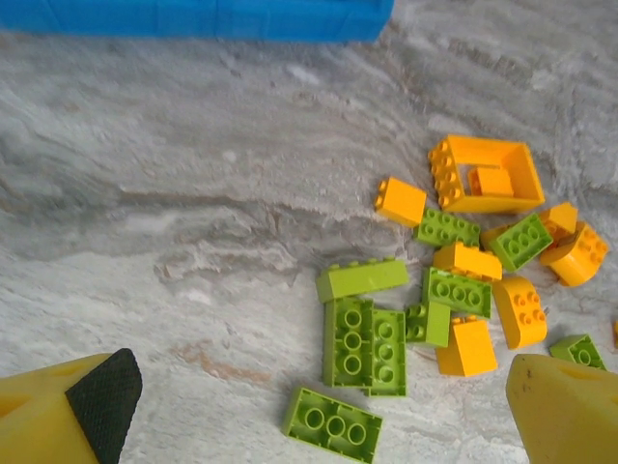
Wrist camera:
How far left or right of the fingertips is the blue bin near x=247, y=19 in cm? Return JSON. Positive means right. Answer: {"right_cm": -5.7}
How far left or right of the fingertips is the smooth orange brick near x=400, y=202 in cm? Return JSON. Use signs: + is right. Answer: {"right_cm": 7.1}
How far does the arm still need to advance before the fingertips are even with the smooth orange brick near x=400, y=202 in cm? Return JSON. Answer: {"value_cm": 24.0}
Is moving up or moving down in the wrist cam view what aims the gripper at the blue bin? Return JSON. Answer: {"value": "up"}
